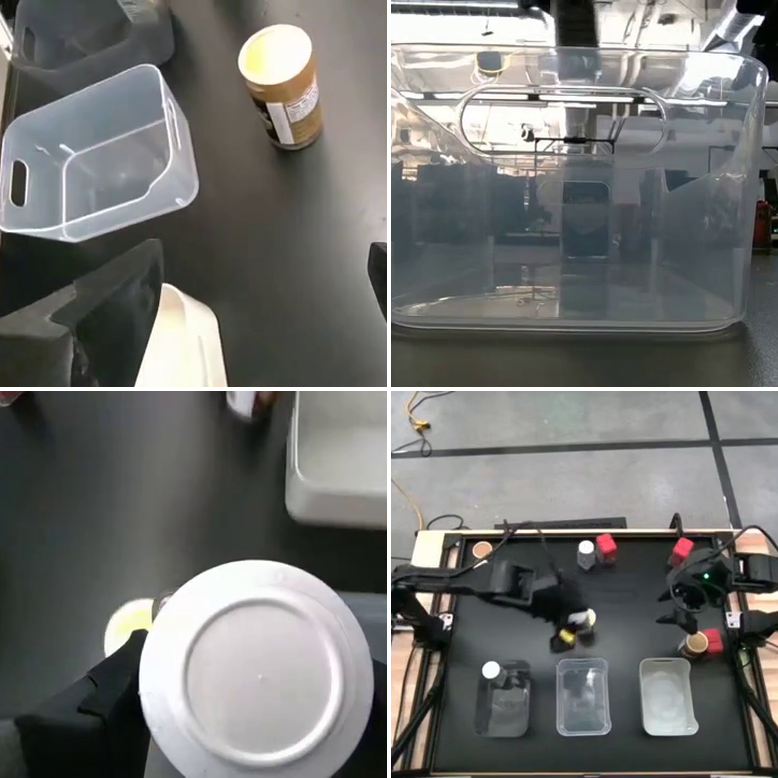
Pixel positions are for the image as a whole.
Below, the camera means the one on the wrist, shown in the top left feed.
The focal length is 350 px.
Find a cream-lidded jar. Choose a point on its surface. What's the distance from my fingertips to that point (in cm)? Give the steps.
Where the fingertips would meet: pixel (269, 255), depth ≈ 10.9 cm
Cream-lidded jar: pixel (282, 87), depth ≈ 27.2 cm
Ahead = object depth - fingertip depth = 27.2 - 10.9 = 16.3 cm
Right of the fingertips ≈ 2.5 cm
Down from the fingertips ≈ -10.3 cm
Straight-line distance = sqrt(ahead^2 + right^2 + down^2) = sqrt(16.3^2 + 2.5^2 + (-10.3)^2) = 19.4 cm
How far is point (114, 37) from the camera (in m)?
0.508
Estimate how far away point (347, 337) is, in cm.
29.1
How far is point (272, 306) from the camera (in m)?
0.318
